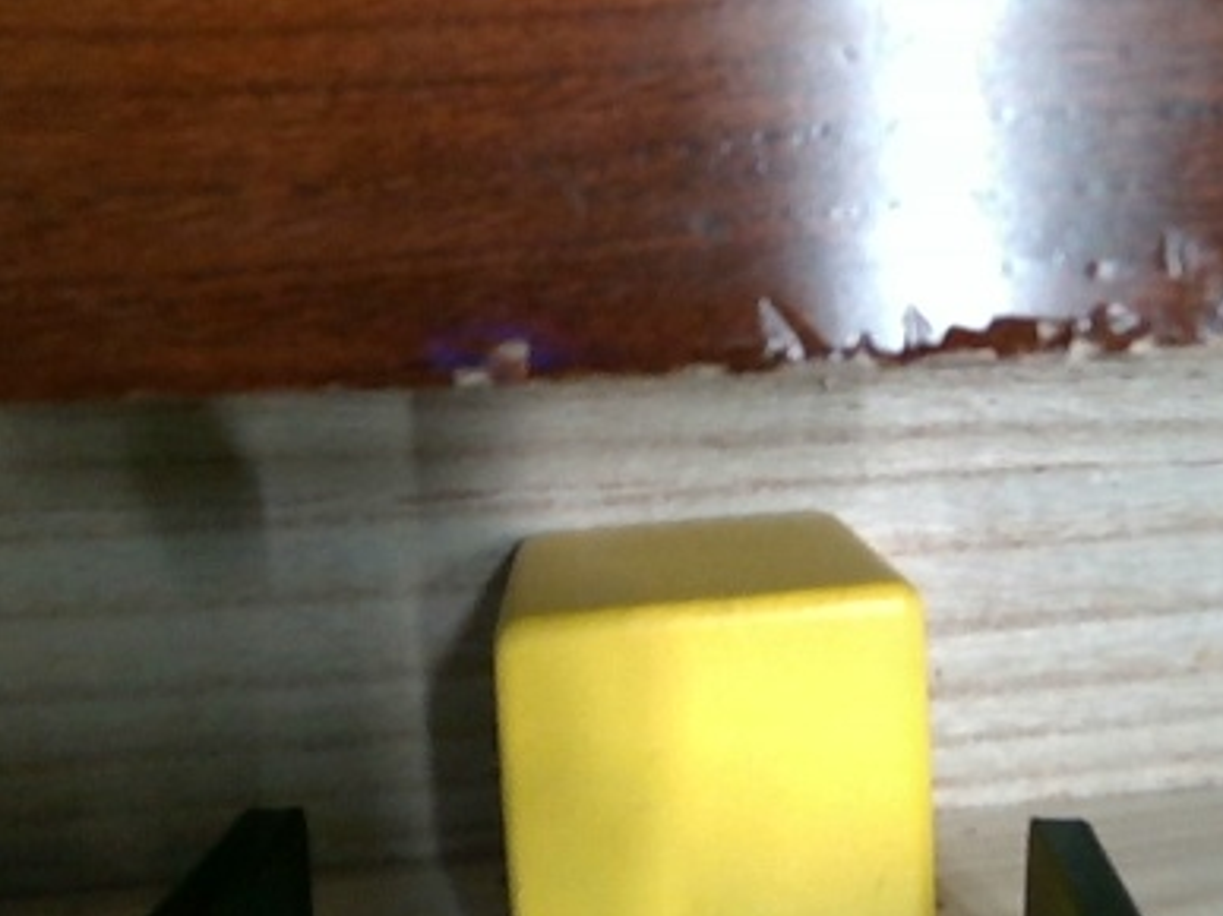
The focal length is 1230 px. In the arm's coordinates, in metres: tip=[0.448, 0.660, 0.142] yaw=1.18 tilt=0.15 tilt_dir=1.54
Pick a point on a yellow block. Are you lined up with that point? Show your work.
Yellow block: at (715, 765)
Spot straight below the gripper: (679, 847)
Offset right in the image ≈ 0.002 m
Offset up in the image ≈ 0.018 m
Image right, in the arm's axes = (cos(yaw), sin(yaw)) = (cos(1.18), sin(1.18)) = (0.381, 0.925)
Image up, in the arm's axes = (-sin(yaw), cos(yaw)) = (-0.925, 0.381)
Move = offset right · image right + offset up · image up = 0.002 · (0.381, 0.925) + 0.018 · (-0.925, 0.381) = (-0.016, 0.009) m
New position = tip + move = (0.448, 0.660) + (-0.016, 0.009) = (0.432, 0.669) m
Distance to move = √((-0.016)² + 0.009²) = 0.018 m
Lined up (within 0.02 m)? 0.018 < 0.02, so yes
